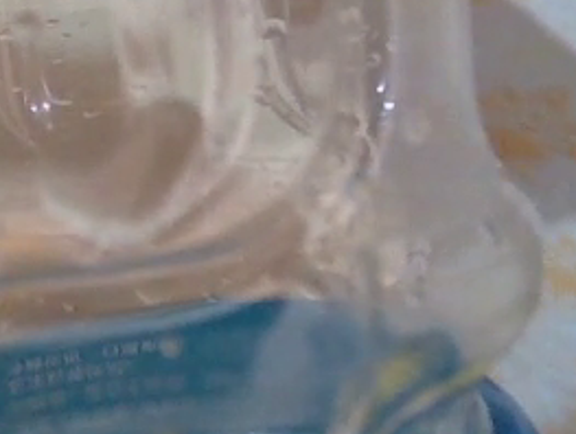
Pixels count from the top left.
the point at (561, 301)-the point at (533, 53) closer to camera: The point at (533, 53)
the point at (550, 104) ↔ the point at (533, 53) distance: 2.9 cm
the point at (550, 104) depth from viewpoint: 42.7 cm
